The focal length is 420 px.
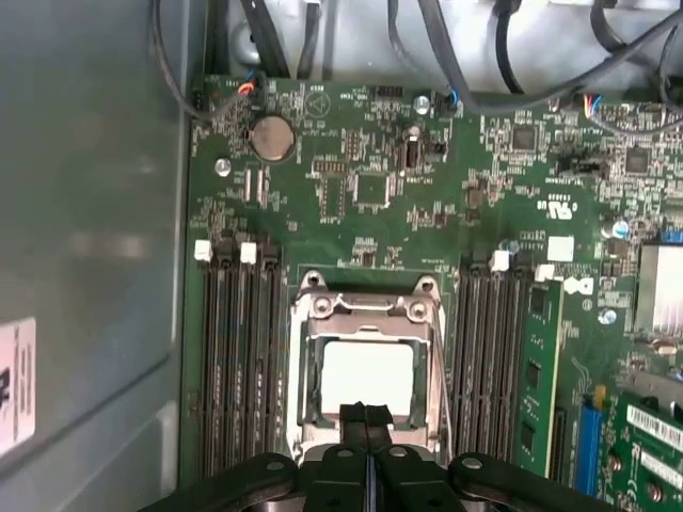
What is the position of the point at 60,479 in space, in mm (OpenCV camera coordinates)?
(-81, 63, 120)

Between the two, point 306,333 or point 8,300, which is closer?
point 8,300

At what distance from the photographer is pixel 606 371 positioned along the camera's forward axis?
21.6cm

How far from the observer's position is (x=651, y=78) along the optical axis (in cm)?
22.2

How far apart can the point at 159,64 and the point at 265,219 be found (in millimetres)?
79

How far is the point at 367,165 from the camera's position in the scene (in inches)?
8.18

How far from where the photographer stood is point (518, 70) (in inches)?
8.65

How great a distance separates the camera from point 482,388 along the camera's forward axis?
211 mm

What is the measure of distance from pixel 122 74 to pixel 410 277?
0.148 meters

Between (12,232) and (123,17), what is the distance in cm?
8.8

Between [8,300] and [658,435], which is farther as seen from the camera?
[658,435]

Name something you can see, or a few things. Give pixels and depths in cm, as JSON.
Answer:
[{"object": "cpu", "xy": [365, 373], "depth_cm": 20.4}, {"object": "coin battery", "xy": [269, 138], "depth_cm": 20.0}, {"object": "motherboard socket", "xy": [363, 309], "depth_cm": 20.5}]

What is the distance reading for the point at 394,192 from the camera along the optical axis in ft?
0.685

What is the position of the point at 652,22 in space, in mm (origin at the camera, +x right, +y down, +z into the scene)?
(167, -128, 224)

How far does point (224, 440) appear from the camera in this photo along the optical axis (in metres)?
0.211

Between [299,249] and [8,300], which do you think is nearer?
[8,300]

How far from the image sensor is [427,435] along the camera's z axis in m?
0.213

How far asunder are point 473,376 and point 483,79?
0.153m
